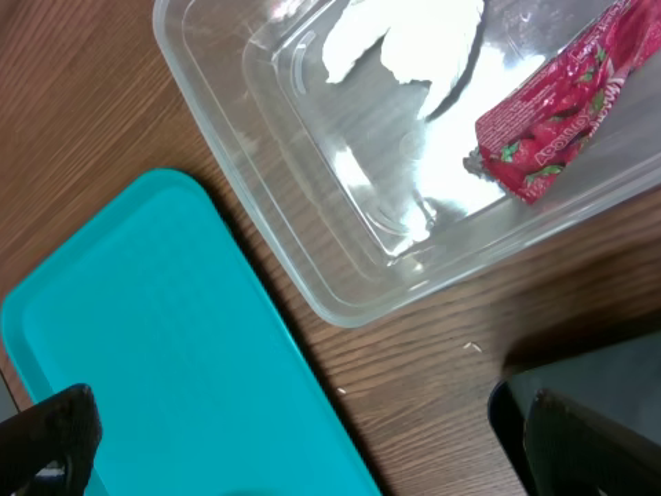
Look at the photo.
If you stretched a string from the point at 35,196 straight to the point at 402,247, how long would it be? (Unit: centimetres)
About 35.2 cm.
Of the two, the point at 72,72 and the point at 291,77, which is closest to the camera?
The point at 291,77.
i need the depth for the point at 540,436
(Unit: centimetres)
About 9.1 cm.
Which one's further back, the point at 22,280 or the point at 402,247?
The point at 22,280.
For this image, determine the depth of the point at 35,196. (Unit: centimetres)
About 41.0 cm.
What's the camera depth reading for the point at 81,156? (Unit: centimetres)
About 38.0 cm.
